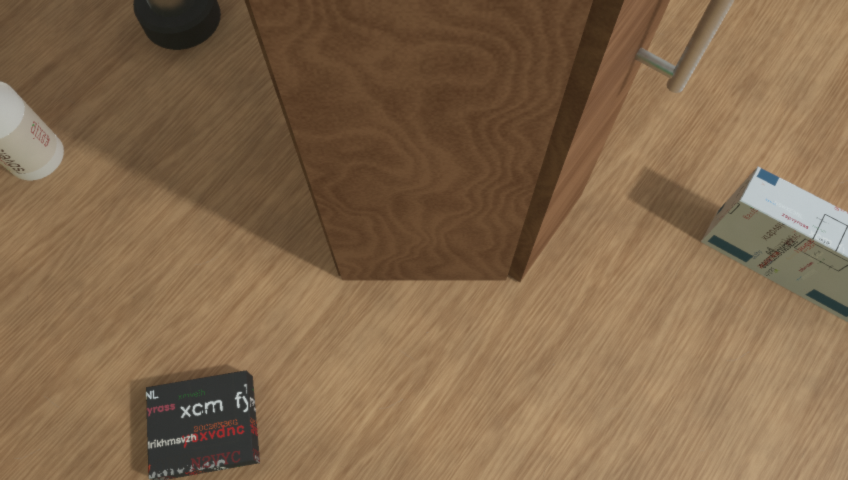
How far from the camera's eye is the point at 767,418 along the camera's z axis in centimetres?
62.4

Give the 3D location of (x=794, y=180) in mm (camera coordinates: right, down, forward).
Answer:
(362, -58, 709)

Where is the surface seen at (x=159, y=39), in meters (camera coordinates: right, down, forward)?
(-0.275, -0.208, 0.754)

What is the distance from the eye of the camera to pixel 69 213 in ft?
2.295

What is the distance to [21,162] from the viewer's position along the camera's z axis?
0.682 m

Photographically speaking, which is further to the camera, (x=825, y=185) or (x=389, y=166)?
(x=825, y=185)

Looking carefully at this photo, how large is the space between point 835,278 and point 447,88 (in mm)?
421

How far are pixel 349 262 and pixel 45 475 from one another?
31.0 centimetres

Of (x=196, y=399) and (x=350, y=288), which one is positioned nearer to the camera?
(x=196, y=399)

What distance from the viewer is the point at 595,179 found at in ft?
2.332

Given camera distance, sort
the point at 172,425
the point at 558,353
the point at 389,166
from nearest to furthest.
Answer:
the point at 389,166 < the point at 172,425 < the point at 558,353

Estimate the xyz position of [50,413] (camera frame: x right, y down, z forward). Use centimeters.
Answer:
(-32.3, 15.0, 62.8)

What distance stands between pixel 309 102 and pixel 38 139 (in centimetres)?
41.2

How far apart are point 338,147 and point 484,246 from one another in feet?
0.631

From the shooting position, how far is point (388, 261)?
24.64 inches

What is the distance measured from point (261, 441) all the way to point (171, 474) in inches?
2.97

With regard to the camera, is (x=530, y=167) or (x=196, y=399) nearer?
(x=530, y=167)

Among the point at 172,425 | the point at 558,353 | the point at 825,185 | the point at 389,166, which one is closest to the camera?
the point at 389,166

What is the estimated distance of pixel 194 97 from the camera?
29.46 inches

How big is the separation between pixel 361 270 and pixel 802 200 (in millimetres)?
376

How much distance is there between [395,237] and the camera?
57.5cm

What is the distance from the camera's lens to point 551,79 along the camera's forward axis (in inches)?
14.77

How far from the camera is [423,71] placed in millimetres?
369
